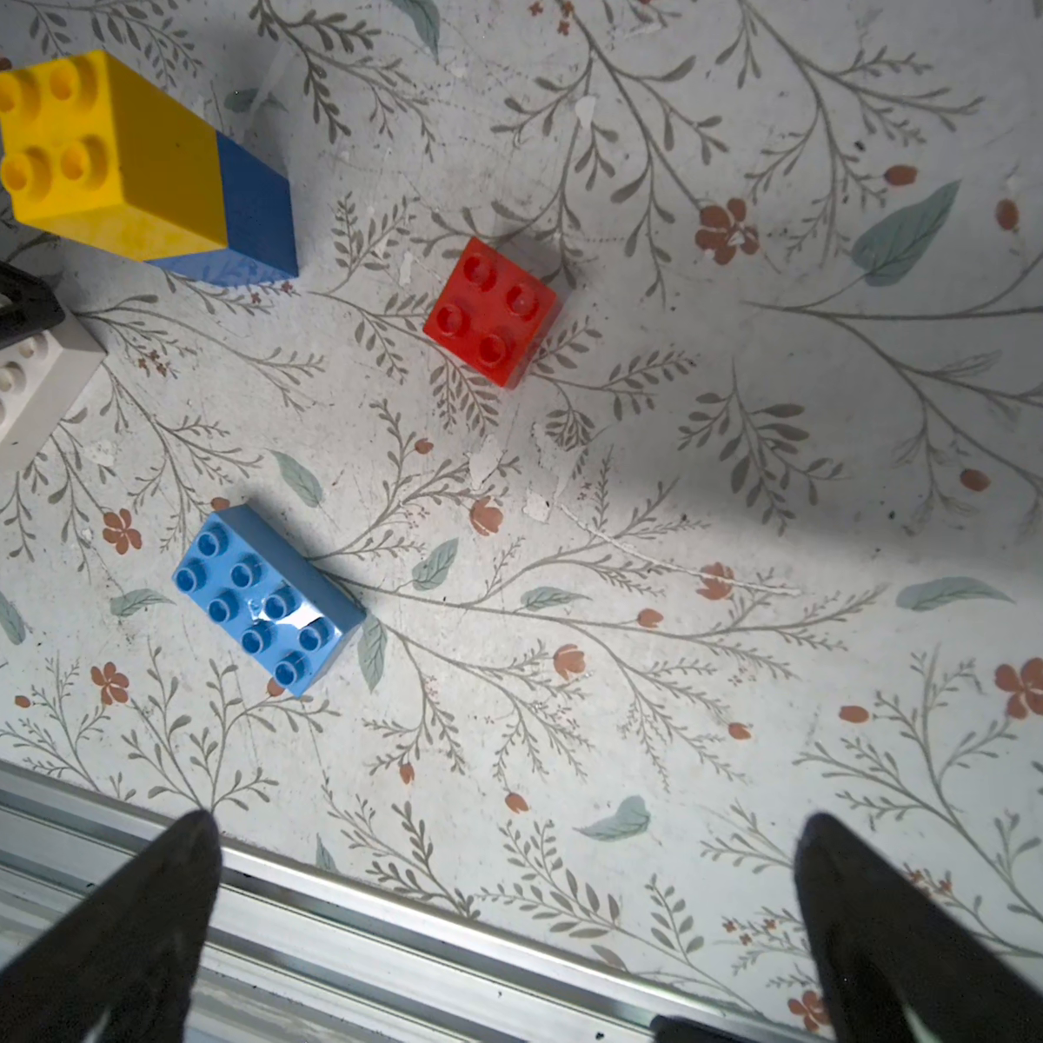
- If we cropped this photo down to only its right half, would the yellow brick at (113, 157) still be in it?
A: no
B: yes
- A
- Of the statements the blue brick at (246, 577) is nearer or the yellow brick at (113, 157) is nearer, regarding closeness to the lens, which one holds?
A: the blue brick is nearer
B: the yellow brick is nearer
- B
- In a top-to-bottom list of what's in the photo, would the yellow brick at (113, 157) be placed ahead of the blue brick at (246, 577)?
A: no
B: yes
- B
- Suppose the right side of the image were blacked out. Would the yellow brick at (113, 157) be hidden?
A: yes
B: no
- B
